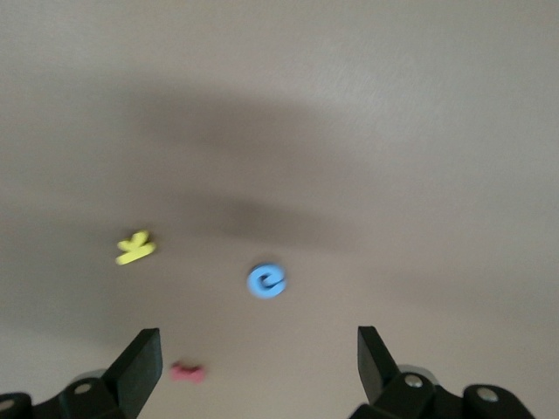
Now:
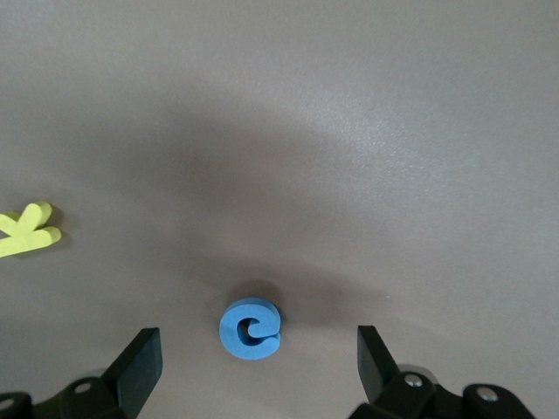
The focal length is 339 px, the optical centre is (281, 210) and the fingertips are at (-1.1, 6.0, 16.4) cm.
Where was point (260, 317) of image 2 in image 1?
[271, 271]
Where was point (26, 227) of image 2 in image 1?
[136, 245]
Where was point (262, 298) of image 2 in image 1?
[270, 261]
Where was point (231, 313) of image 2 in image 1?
[253, 274]
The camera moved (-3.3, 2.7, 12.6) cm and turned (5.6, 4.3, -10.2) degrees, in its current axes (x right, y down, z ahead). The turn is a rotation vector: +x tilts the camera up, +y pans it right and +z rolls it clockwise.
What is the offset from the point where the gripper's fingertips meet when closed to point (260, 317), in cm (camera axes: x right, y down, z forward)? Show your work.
Match in image 1: (271, 271)
Lens distortion: small
With the camera's turn undone = (271, 271) rotated by (-5.6, -4.3, 10.2) degrees = (231, 301)
Parallax in x = 231 − 260 = -29 px
Pixels from centre = 231 − 281 = -50 px
Depth = (focal length × move right − pixels from centre × move ahead) / parallax = (339 × (-3.3) − (-50) × 12.6) / (-29) = (-1118.7 − (-630)) / (-29) = -488.7 / (-29) = 16.9 cm
Right of the camera = (x − centre x) × depth / focal length = (260 − 281) × 16.9 / 339 = -1.0 cm
Down from the camera = (y − centre y) × depth / focal length = (317 − 210) × 16.9 / 339 = 5.3 cm
Offset = (right, down, depth) − fingertips = (-1.0, 5.3, 16.9) − (-1.1, 6.0, 16.4) = (0.1, -0.7, 0.5) cm
Is that point where the fingertips would close? maybe
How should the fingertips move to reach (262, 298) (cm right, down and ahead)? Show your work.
Match in image 1: (270, 261)
Lens distortion: small
With the camera's turn undone = (270, 261) rotated by (-5.6, -4.3, 10.2) degrees = (232, 291)
Parallax in x = 232 − 262 = -30 px
Pixels from centre = 232 − 281 = -49 px
Depth = (focal length × move right − pixels from centre × move ahead) / parallax = (339 × (-3.3) − (-49) × 12.6) / (-30) = (-1118.7 − (-617.4)) / (-30) = -501.3 / (-30) = 16.7 cm
Right of the camera = (x − centre x) × depth / focal length = (262 − 281) × 16.7 / 339 = -0.9 cm
Down from the camera = (y − centre y) × depth / focal length = (298 − 210) × 16.7 / 339 = 4.3 cm
Offset = (right, down, depth) − fingertips = (-0.9, 4.3, 16.7) − (-1.1, 6.0, 16.4) = (0.2, -1.7, 0.3) cm
Is that point where the fingertips would close? maybe
